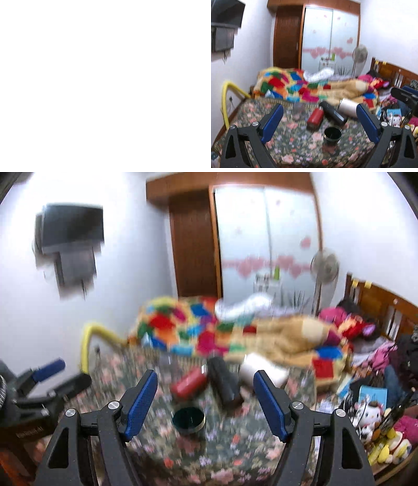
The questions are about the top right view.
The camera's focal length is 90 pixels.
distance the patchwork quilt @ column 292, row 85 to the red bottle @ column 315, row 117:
669 millimeters
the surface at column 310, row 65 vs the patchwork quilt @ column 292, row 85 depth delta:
1298 millimeters
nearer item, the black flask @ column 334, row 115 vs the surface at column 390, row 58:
The black flask @ column 334, row 115
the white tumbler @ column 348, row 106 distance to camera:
488 millimeters
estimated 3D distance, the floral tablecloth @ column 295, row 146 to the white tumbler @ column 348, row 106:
343 millimeters
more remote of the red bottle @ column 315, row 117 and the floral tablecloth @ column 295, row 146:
The red bottle
